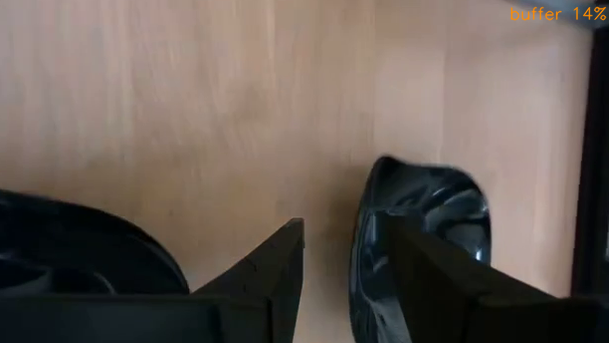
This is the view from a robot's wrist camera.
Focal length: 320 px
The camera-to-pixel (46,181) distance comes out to 10 centimeters.
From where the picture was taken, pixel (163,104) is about 11 centimeters away.
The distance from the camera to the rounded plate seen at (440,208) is 14 centimeters.
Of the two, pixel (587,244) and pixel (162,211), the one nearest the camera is pixel (162,211).
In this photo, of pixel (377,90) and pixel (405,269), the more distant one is pixel (377,90).
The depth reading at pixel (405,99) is 16 centimeters.
